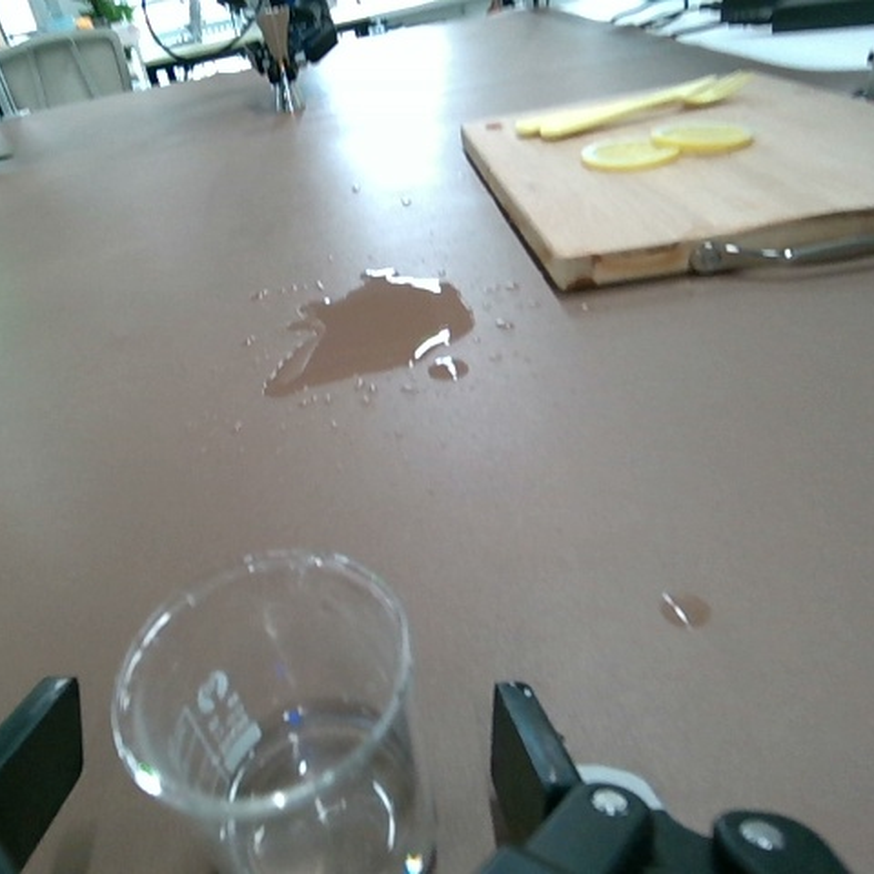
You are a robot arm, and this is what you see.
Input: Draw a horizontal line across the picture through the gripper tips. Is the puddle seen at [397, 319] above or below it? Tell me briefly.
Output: The puddle seen at [397, 319] appears above the gripper tips in the picture.
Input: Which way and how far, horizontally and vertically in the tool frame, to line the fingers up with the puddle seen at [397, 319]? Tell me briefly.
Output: Move 4.1 centimetres right and 9.7 centimetres up.
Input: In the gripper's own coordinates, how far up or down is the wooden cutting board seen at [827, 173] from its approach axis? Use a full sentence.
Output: According to the wrist camera, the wooden cutting board sits relative to the claw's center line at 17.2 centimetres up.
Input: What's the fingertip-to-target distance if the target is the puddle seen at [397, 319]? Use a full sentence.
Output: The distance separating the puddle seen at [397, 319] from the fingertips is 22.2 centimetres.
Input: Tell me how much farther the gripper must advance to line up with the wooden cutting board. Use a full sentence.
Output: The fingertips would draw even with the wooden cutting board after a forward move of 21.2 centimetres.
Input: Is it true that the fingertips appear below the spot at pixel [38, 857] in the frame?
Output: No.
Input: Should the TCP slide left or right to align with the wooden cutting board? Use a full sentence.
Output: Measured against the claw, the wooden cutting board lies right.
